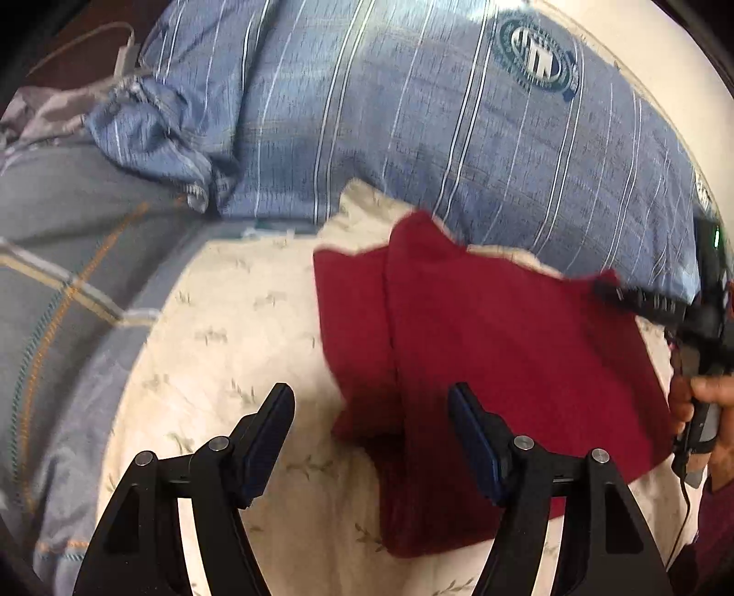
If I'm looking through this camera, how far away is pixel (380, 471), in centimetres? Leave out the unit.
11.6
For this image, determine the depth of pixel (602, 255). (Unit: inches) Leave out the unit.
11.8
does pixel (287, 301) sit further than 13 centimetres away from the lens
yes
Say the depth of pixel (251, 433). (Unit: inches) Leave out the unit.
3.0
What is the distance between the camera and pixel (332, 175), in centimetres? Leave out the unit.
26.4
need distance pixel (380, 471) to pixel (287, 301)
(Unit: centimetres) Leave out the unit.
11.9
